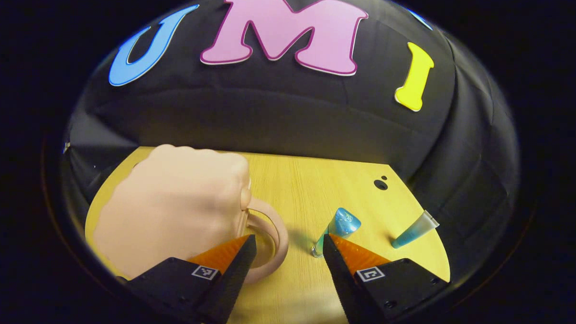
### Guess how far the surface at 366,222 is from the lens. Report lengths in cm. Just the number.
32.1

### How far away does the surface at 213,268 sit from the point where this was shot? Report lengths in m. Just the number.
0.068

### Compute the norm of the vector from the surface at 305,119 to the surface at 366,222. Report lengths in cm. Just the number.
34.5

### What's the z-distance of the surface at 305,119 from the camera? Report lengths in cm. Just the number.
40.2

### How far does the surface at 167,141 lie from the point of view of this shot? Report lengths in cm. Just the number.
43.7

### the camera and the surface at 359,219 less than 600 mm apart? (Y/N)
Y

